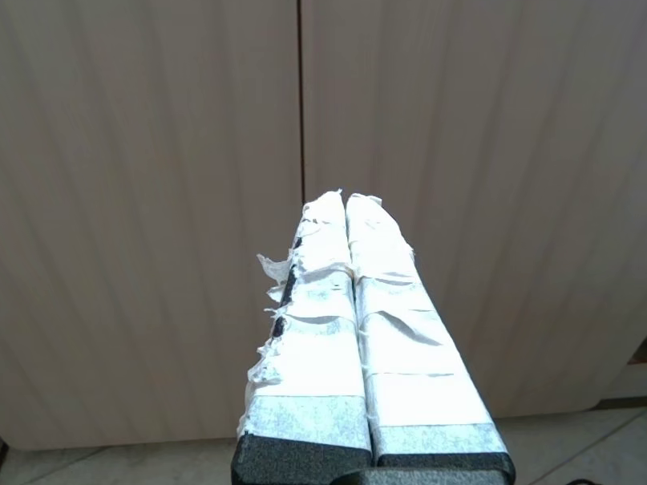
Report the depth value at the surface at (x=207, y=3). Reply in plain English. From where the picture was taken, the surface at (x=207, y=3) is about 325 millimetres away.
So how far is the surface at (x=622, y=131) from the surface at (x=597, y=350)? Reply in plain English. A string stretched from the surface at (x=622, y=131) to the surface at (x=597, y=350) would measure 336 millimetres.
From where this photo was taken, how far away is the surface at (x=598, y=42)? Reply in plain English. The surface at (x=598, y=42) is at a depth of 375 millimetres.
distance from camera to the surface at (x=54, y=175)? Reply in plain English. The depth of the surface at (x=54, y=175) is 403 millimetres.
How far from the surface at (x=54, y=175) is the surface at (x=207, y=3)? Reply in plain English. The distance separating the surface at (x=207, y=3) and the surface at (x=54, y=175) is roughly 187 millimetres.
Which object, the surface at (x=597, y=350) or the surface at (x=319, y=130), has more distance to the camera? Reply in plain English. In terms of distance to the camera, between the surface at (x=597, y=350) and the surface at (x=319, y=130) the larger belongs to the surface at (x=597, y=350).
